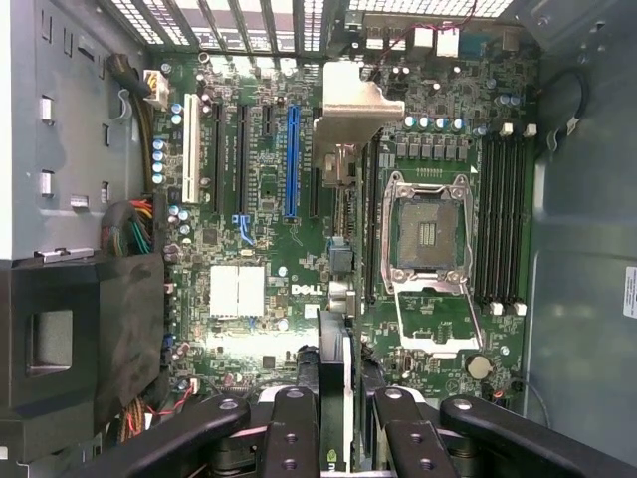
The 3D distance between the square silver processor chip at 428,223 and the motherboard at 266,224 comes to 14 centimeters.
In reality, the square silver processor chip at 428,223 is 5 centimeters wide.
